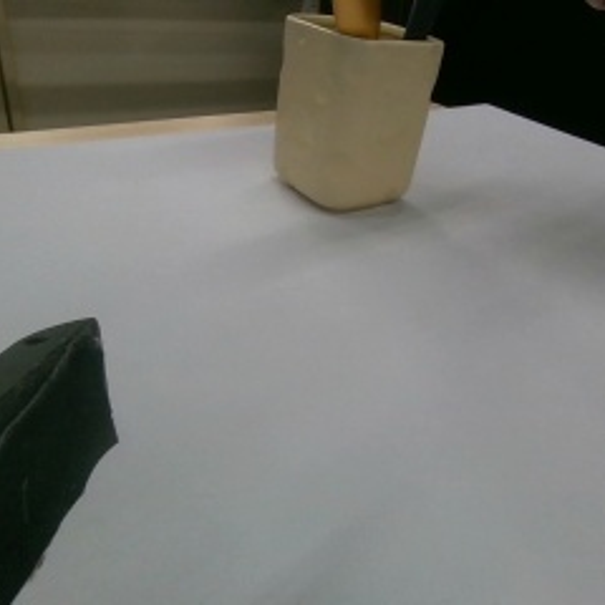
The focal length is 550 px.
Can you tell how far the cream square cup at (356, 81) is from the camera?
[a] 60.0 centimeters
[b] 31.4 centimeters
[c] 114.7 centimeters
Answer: [b] 31.4 centimeters
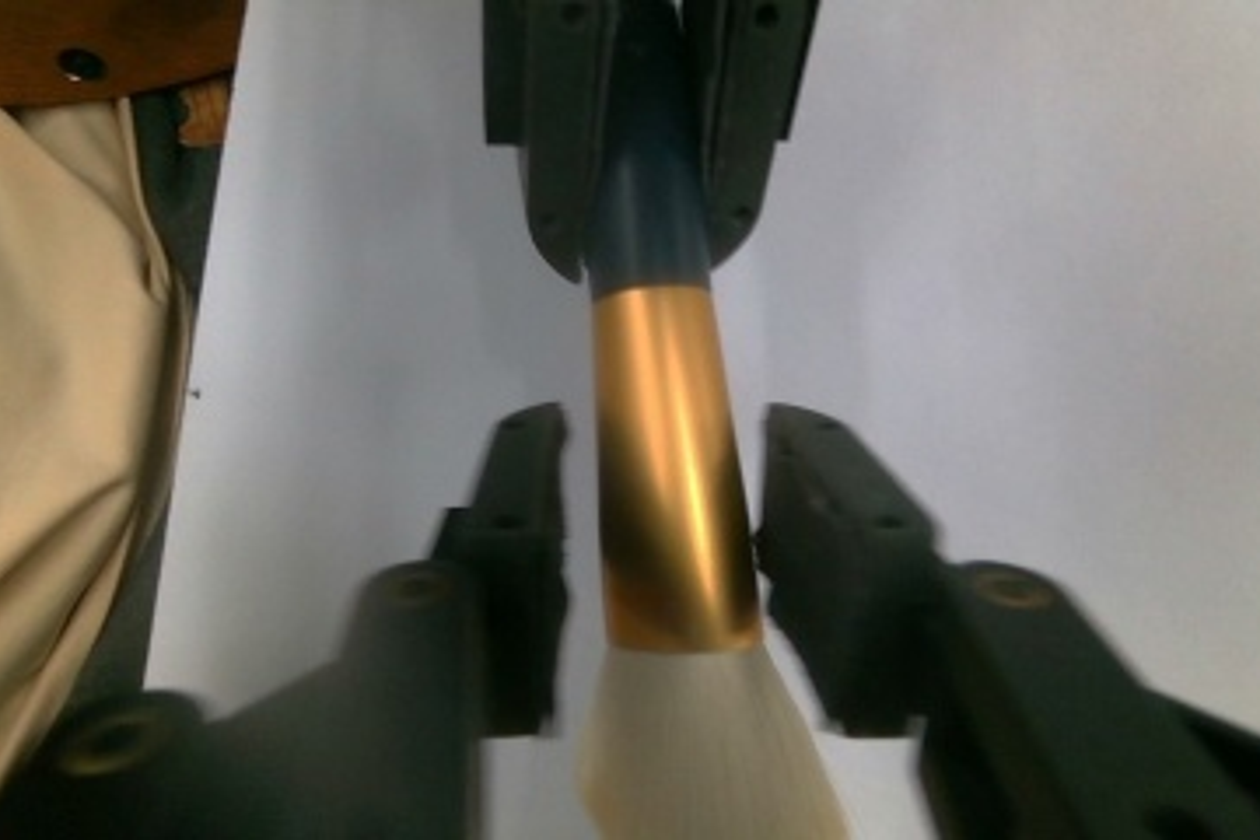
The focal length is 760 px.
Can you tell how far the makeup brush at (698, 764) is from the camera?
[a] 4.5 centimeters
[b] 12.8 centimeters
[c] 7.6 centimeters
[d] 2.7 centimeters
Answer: [c] 7.6 centimeters
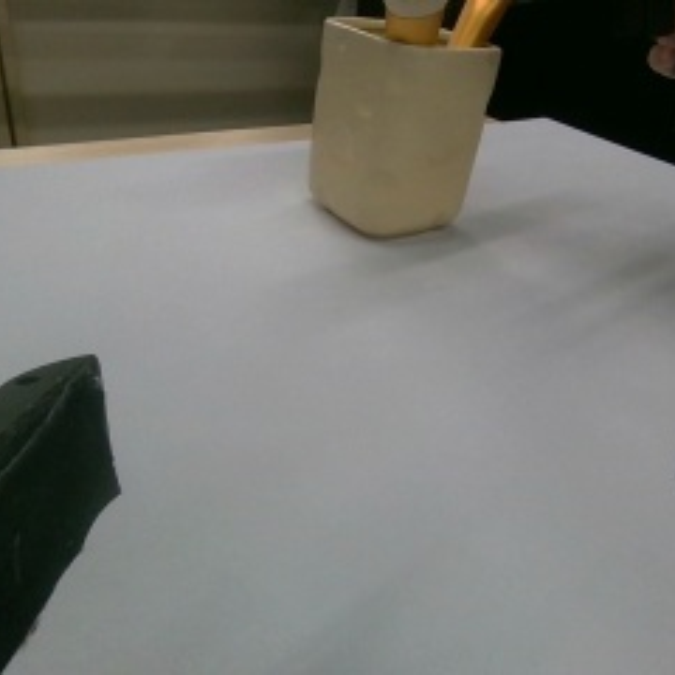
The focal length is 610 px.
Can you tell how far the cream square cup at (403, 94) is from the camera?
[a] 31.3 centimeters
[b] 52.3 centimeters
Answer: [a] 31.3 centimeters
